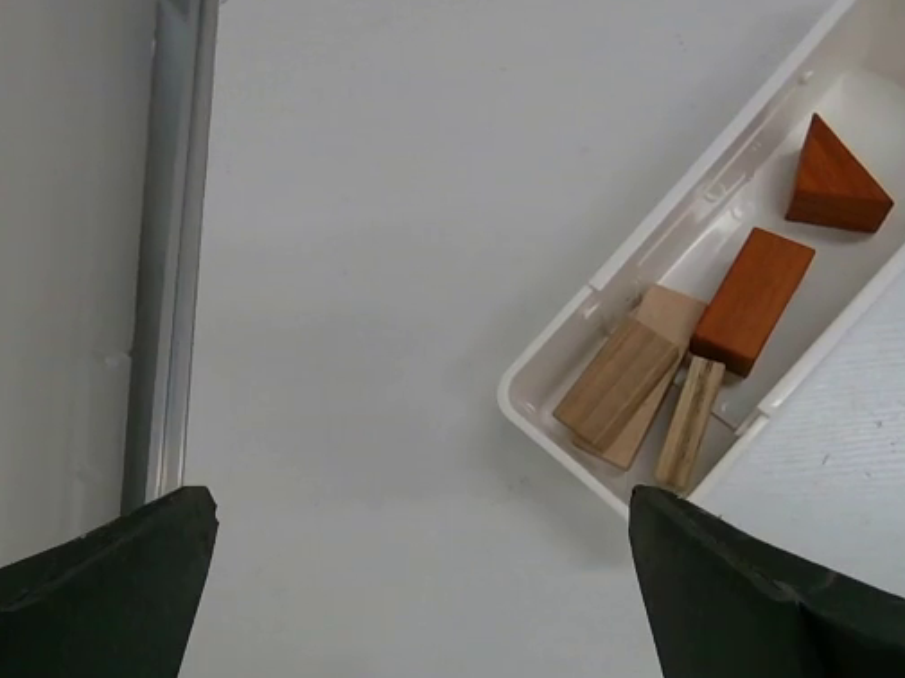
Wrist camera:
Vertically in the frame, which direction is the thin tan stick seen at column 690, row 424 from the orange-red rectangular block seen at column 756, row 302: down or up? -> Down.
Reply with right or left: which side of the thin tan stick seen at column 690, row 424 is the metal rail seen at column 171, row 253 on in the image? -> Left.
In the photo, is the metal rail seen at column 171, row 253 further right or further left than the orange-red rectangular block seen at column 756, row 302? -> Left.
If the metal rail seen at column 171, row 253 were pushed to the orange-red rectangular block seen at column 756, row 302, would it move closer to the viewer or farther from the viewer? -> Closer.
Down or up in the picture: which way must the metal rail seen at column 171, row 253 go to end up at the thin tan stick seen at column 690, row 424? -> Down.
